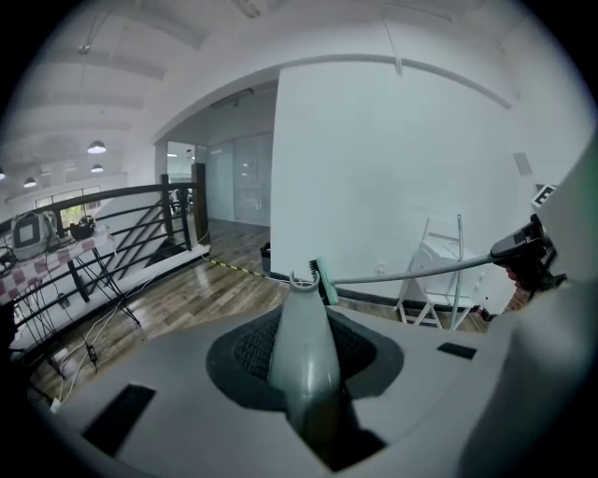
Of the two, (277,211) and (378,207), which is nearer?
(378,207)

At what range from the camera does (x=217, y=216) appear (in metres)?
4.023

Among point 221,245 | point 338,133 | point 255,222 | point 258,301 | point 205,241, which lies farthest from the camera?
point 255,222

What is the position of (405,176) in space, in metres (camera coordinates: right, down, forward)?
(0.760, -0.439, 0.837)

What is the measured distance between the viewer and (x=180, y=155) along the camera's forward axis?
284.5 centimetres

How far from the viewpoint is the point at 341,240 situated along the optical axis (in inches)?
44.47

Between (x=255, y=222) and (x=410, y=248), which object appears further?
(x=255, y=222)

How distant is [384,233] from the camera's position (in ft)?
3.281

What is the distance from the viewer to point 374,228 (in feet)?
3.338

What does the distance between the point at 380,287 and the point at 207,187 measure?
5.015 meters

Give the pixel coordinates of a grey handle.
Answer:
(306, 351)

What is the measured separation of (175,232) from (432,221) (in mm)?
2608

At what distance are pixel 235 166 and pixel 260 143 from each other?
0.921 m

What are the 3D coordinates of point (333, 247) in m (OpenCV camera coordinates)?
(0.273, 0.088, 1.172)

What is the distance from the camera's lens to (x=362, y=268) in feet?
3.718

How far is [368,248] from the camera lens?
1073 mm

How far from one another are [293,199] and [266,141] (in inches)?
105.36

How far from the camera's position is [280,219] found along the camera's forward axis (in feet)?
4.142
